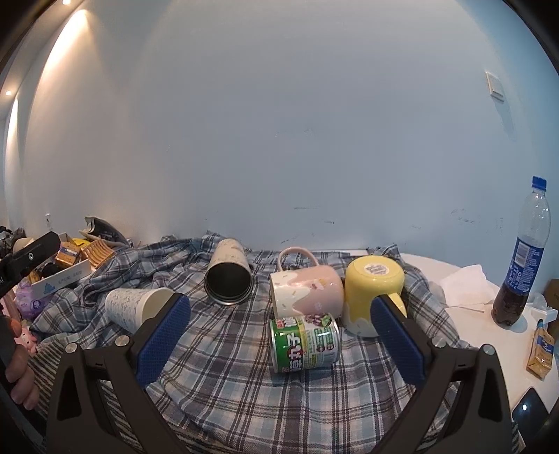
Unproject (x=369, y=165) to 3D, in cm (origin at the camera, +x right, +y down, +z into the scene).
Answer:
(22.1, -16.3, 47.1)

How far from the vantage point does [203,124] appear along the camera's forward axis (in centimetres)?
48.4

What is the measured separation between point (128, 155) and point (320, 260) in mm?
653

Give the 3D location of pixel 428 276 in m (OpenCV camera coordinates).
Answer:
(0.320, 0.094, 0.371)

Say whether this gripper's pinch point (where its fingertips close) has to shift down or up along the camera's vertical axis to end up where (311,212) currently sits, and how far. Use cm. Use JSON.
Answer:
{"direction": "up", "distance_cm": 8.6}

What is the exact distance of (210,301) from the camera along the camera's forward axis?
1.197ft

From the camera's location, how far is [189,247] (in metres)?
0.543

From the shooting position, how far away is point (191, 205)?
0.560 meters

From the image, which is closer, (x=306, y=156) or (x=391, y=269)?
(x=391, y=269)

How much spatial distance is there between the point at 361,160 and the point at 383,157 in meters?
0.060

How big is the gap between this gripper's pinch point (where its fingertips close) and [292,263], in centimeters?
36.1

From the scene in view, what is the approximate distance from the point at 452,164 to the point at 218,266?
25.23 inches

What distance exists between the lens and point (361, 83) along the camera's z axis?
0.404 m

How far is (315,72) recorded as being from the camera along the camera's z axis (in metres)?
0.410

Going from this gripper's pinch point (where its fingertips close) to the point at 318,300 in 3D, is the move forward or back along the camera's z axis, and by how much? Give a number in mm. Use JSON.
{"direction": "forward", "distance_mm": 131}

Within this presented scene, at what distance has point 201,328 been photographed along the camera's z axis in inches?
11.50

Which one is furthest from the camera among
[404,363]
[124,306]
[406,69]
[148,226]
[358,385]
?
[148,226]

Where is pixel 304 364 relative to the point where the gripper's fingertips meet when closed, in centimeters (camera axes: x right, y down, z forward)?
(2.7, 10.4, 6.7)

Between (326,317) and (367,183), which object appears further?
(367,183)

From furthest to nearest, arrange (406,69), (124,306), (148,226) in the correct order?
(148,226) → (406,69) → (124,306)

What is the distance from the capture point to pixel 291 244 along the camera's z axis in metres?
0.560

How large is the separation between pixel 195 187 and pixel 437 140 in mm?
672

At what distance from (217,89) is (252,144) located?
0.607 ft

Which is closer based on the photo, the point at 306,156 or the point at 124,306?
the point at 124,306

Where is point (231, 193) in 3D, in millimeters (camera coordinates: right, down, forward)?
(-122, -101, 537)

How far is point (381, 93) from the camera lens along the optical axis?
0.404 meters

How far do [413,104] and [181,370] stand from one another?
717 millimetres
